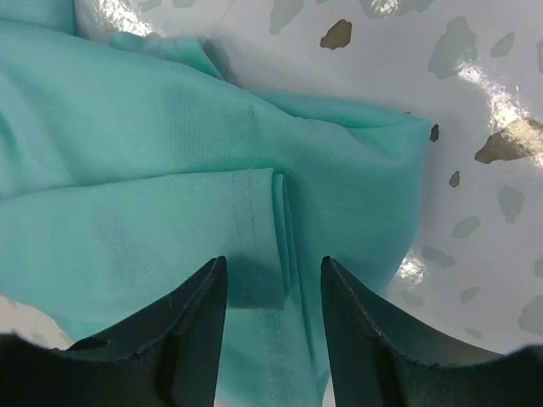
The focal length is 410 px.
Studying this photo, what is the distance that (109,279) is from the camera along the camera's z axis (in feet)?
0.535

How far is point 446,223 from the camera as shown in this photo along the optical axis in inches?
6.35

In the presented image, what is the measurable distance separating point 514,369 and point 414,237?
12.2 cm

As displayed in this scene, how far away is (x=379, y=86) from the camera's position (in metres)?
0.151

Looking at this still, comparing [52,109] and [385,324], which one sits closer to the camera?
[385,324]

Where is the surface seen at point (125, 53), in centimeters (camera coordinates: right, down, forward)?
(-5.4, -5.5, 15.4)

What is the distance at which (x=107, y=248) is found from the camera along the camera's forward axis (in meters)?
0.161

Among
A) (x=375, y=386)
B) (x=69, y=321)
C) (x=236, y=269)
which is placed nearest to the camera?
(x=375, y=386)

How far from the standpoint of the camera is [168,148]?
0.153m

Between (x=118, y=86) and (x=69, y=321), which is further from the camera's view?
(x=69, y=321)

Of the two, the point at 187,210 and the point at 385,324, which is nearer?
the point at 385,324

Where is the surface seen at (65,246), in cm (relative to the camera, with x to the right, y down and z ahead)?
(-8.4, 1.8, 16.6)

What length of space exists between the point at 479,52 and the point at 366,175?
2.20 inches

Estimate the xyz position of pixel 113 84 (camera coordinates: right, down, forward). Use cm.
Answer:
(-5.8, -4.4, 15.2)

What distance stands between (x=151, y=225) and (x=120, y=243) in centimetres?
1.6

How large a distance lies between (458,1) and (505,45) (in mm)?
21

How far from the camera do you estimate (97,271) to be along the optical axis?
164 mm

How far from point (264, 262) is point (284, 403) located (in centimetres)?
6.3

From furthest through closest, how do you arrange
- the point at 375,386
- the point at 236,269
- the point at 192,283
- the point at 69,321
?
1. the point at 69,321
2. the point at 236,269
3. the point at 192,283
4. the point at 375,386

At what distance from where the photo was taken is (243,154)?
0.487ft

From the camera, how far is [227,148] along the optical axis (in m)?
0.149

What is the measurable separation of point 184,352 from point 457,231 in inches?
4.82

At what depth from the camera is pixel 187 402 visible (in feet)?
0.279
